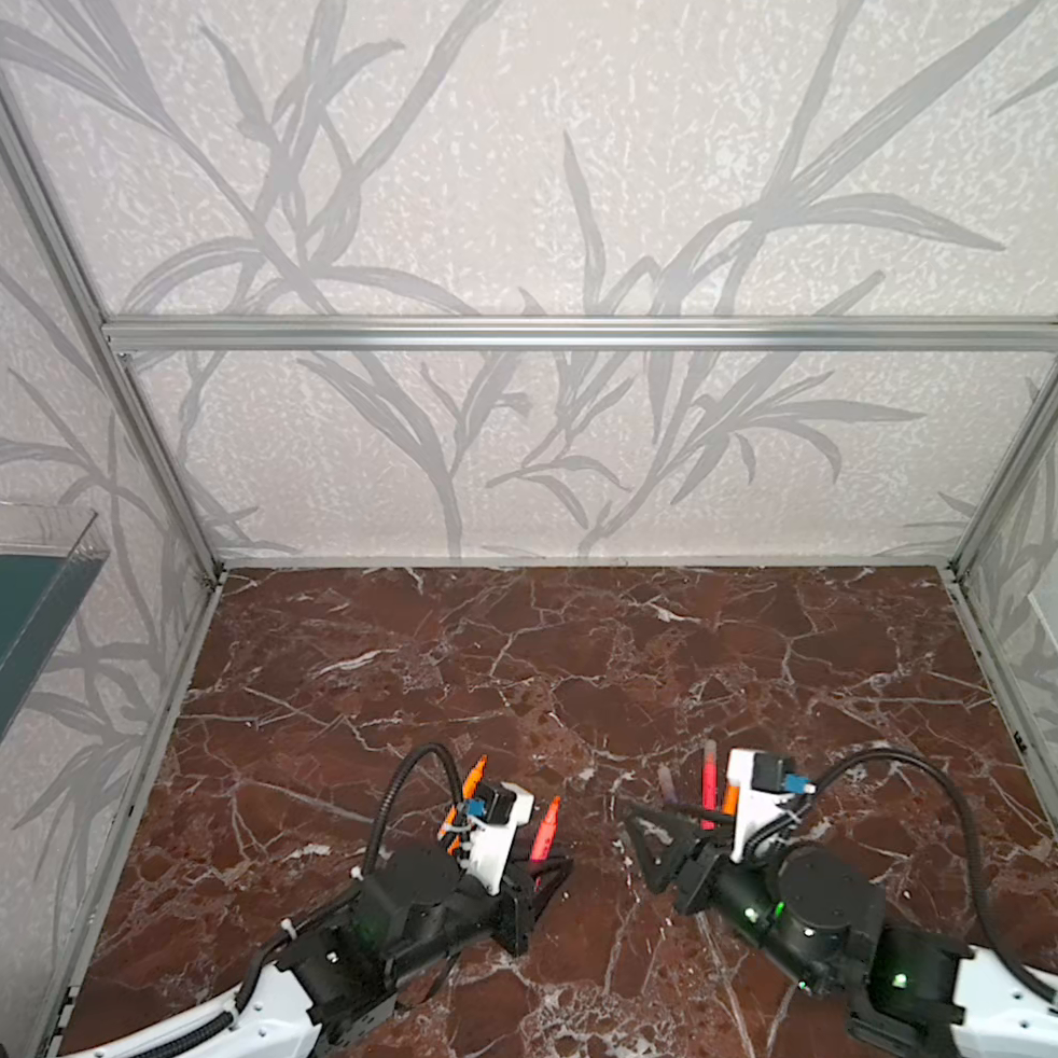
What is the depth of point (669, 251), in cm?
91.8
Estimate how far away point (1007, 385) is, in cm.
104.7
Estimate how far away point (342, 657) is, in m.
1.127
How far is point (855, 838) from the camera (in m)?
0.949
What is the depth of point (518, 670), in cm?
111.0
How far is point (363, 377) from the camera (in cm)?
103.1
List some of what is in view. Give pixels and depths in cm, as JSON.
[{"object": "aluminium frame crossbar", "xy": [484, 334], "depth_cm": 97.5}]
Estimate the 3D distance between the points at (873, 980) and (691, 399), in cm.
74.7
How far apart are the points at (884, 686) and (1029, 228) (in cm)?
57.3
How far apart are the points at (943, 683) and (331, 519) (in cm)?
92.5
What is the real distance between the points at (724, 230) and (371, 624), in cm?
69.3
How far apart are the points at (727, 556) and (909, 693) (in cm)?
34.0
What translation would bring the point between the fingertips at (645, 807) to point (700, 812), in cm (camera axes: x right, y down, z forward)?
5.1, 0.5, 0.0
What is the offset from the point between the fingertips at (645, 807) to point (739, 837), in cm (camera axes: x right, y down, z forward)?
6.6, 0.6, -8.5
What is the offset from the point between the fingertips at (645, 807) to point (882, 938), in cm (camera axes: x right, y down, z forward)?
16.6, 7.2, -12.7
